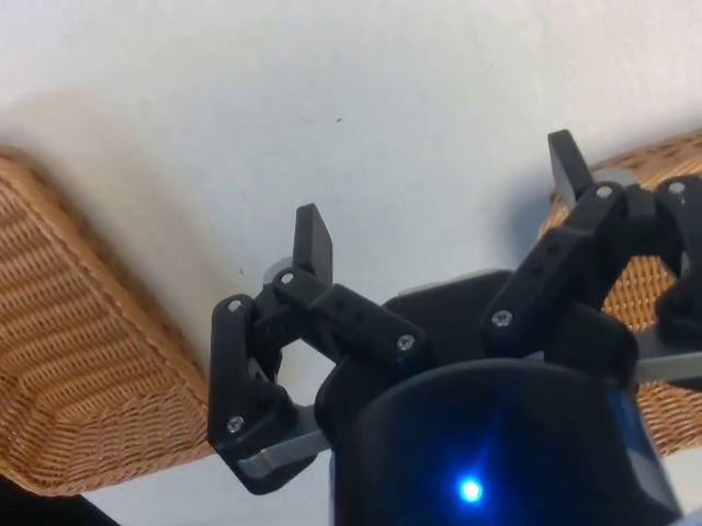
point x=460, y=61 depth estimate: 40.6 cm
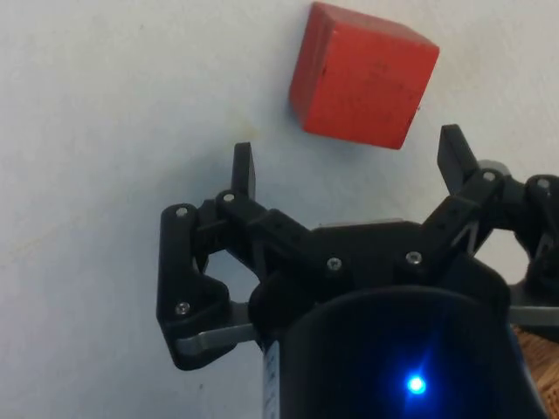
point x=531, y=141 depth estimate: 32.5 cm
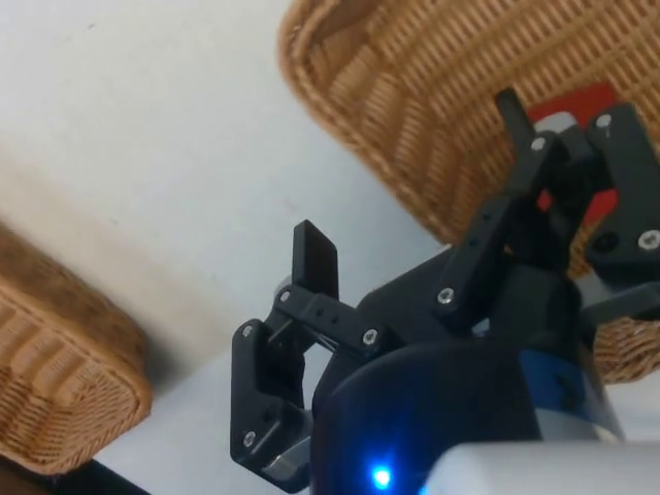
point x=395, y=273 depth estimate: 45.4 cm
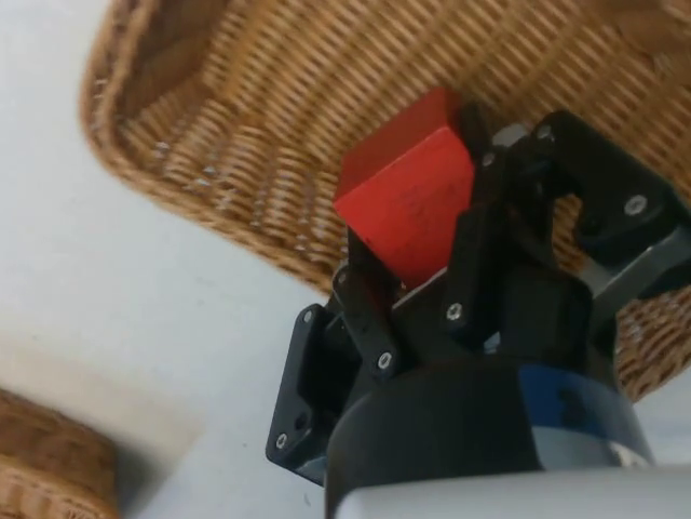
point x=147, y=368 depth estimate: 45.5 cm
